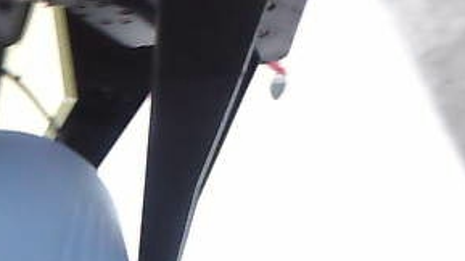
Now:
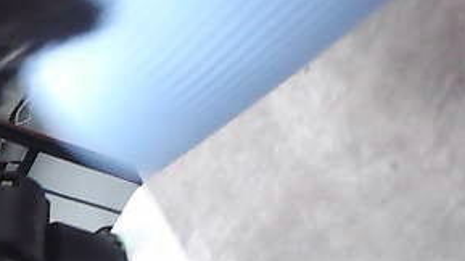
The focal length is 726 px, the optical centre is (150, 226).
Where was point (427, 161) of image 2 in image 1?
out of view
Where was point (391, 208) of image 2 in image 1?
out of view
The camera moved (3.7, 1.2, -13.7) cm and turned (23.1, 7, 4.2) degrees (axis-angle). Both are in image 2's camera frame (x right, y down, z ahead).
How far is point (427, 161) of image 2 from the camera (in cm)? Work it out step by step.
In image 1: out of view, so can't triangulate
Depth: about 35.9 cm
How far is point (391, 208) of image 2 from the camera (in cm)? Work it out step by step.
In image 1: out of view, so can't triangulate
Depth: about 37.0 cm
